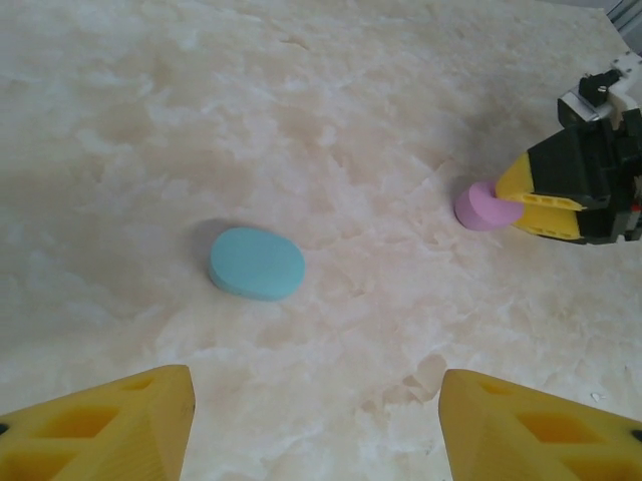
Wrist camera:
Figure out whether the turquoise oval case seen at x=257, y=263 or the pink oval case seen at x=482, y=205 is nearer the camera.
turquoise oval case
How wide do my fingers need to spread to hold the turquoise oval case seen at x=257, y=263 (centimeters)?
5.9
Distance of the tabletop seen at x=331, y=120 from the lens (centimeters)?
34.1
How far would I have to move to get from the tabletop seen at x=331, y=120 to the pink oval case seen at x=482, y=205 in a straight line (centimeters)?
14.7
